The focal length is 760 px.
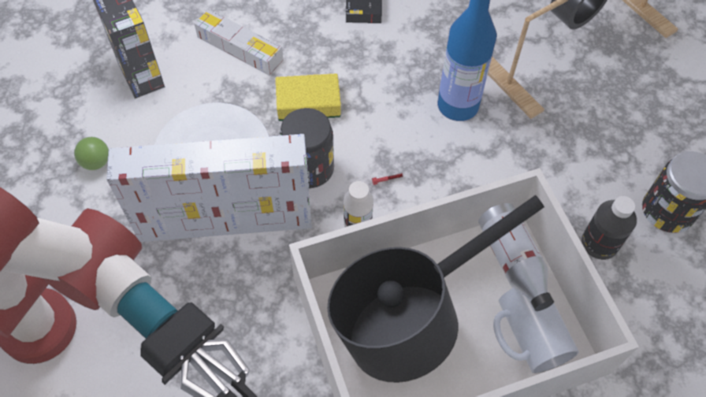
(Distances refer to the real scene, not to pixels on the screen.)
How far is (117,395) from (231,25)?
27.06 inches

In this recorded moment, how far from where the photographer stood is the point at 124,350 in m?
1.137

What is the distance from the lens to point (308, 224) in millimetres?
1228

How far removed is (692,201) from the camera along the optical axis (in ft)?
3.784

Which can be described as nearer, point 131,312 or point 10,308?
point 131,312

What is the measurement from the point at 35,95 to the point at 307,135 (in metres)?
0.542

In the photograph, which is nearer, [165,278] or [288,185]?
[288,185]

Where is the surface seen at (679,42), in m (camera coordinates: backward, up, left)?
(-1.448, 0.296, -0.622)

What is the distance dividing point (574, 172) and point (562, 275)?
0.216 m

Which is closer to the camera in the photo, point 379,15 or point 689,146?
point 689,146

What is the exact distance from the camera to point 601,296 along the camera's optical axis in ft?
3.487

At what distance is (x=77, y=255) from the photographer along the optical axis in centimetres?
86.4

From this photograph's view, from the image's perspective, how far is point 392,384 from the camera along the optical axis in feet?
3.648

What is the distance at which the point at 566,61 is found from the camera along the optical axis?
142.2 cm

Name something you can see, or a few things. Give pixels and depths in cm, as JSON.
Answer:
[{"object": "box", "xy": [131, 45], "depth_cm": 126.3}, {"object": "jar", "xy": [678, 194], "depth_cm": 115.8}]

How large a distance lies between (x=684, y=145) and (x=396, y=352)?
26.89 inches

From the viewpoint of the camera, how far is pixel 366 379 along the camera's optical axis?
111.6 centimetres

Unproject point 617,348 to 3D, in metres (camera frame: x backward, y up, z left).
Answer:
(-1.021, -0.202, -0.355)
